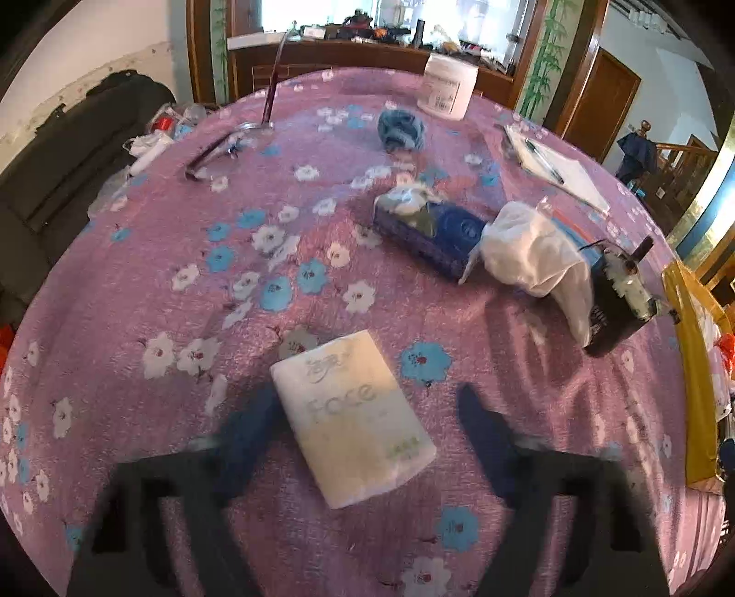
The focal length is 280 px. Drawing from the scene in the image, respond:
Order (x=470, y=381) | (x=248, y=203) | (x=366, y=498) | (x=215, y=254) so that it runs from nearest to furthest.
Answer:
(x=366, y=498), (x=470, y=381), (x=215, y=254), (x=248, y=203)

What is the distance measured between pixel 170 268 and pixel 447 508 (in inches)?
8.32

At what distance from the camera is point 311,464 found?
0.095 meters

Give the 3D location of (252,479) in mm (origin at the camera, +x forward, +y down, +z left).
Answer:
(99, 73, 49)

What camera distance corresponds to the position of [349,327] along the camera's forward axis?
0.484ft

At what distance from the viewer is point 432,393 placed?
13.3cm

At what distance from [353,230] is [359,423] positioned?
130 mm

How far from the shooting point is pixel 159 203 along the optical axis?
188 mm

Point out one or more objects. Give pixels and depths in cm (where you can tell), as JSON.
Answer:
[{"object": "blue cloth ball", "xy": [401, 131], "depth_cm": 24.6}, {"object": "white tissue pack", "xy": [353, 416], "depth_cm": 10.5}, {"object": "white cloth", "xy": [533, 257], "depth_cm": 14.1}, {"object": "black bag", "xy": [69, 156]}, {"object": "purple flowered tablecloth", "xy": [230, 285], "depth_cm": 15.3}, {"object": "blue tissue pack", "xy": [427, 237], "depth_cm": 16.4}]

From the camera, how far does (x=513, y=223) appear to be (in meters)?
0.151

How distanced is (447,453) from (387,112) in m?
0.304

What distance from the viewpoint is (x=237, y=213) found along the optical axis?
18.8 cm

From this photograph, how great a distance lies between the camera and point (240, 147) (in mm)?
249

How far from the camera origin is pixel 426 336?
0.150m

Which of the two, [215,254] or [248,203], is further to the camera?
[248,203]

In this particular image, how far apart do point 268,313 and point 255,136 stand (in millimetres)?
247

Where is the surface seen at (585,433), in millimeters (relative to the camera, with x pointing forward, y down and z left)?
(122, 76, -134)

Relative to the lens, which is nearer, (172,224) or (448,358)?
(448,358)
